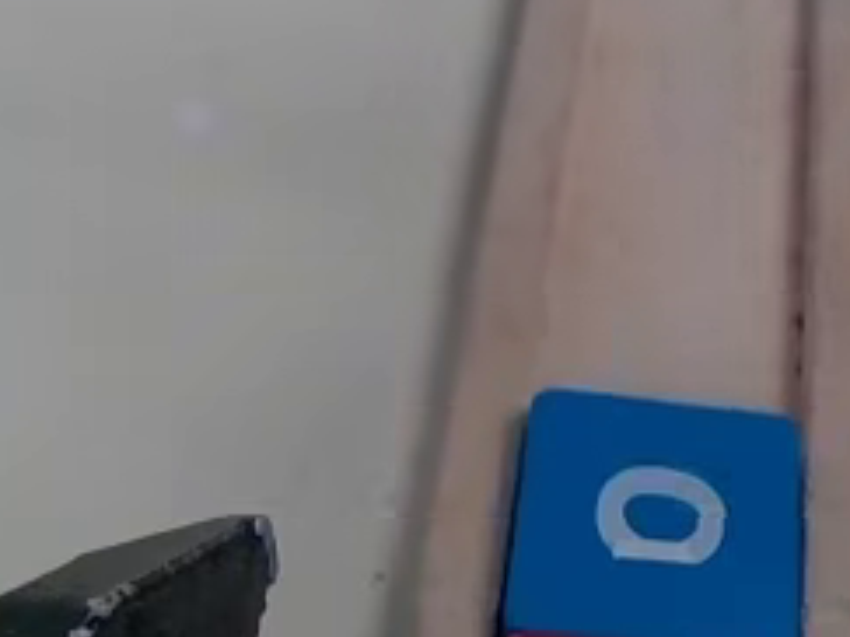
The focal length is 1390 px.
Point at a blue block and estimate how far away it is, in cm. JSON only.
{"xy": [662, 512], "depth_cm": 15.0}
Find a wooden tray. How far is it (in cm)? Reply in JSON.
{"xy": [715, 208], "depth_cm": 18.1}
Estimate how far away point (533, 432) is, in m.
0.155
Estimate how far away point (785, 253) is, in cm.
17.8
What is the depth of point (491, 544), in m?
0.151
